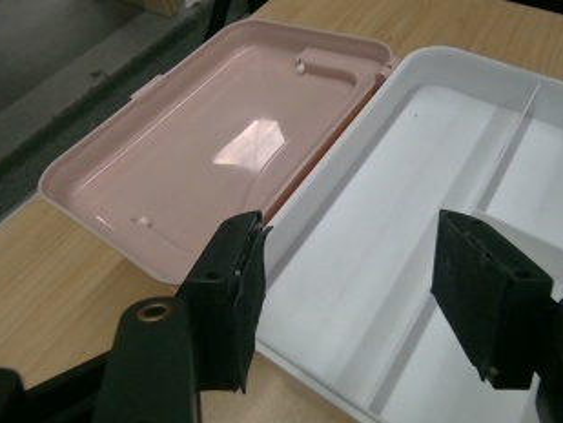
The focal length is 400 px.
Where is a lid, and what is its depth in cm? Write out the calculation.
Location: (201, 155)
Opposite edges: (104, 238), (346, 36)
Size in pixels = √((346 − 104)² + (238 − 36)²) = 315 px
Actual size ≈ 21.5 cm
Depth = focal length × actual size / size in pixels = 400 × 21.5 / 315 = 27.3 cm
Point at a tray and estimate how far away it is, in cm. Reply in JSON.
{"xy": [480, 139], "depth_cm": 24.2}
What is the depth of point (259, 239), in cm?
9.3
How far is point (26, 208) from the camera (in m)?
0.367
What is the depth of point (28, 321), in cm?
30.8
